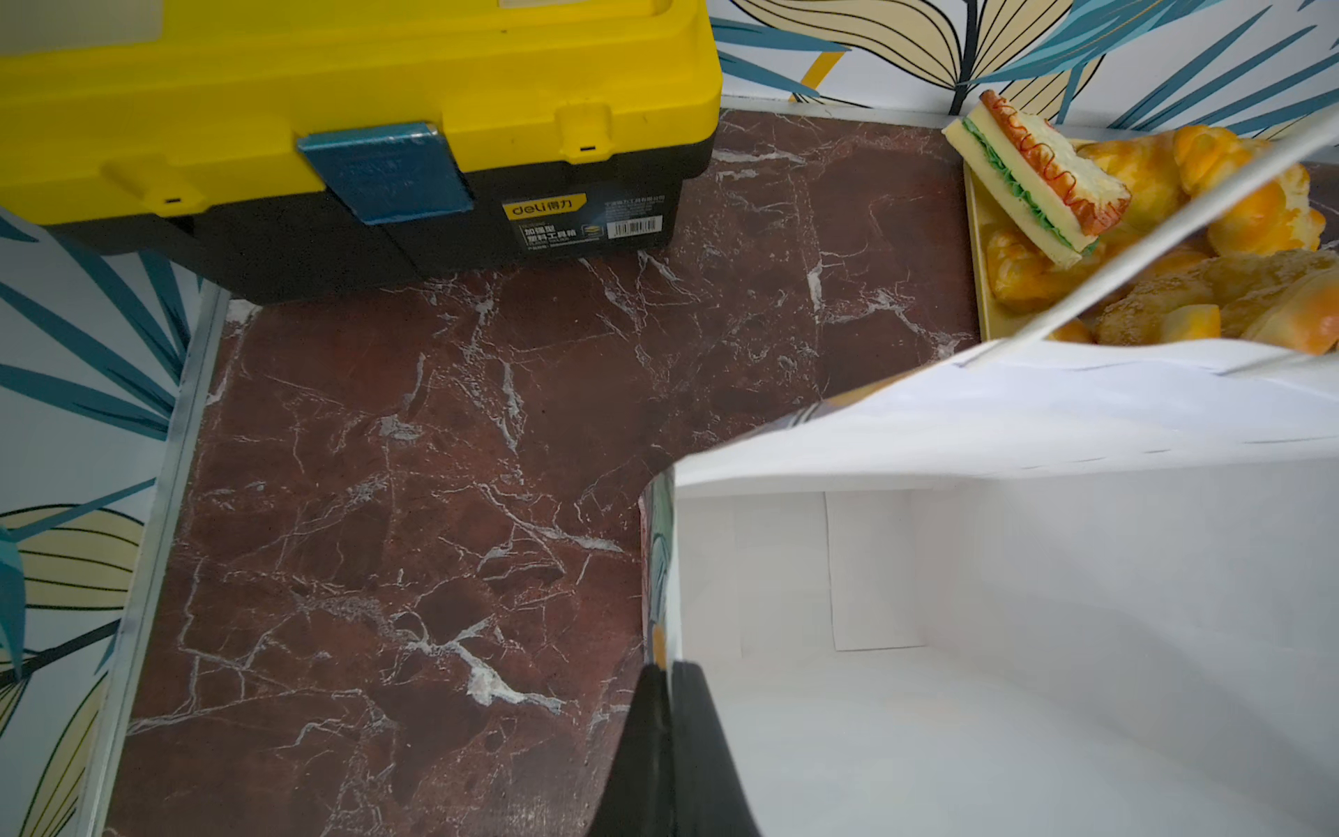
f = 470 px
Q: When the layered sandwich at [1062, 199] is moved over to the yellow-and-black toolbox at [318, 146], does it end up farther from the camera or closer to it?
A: closer
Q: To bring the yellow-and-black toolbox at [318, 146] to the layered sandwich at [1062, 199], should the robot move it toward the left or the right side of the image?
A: right
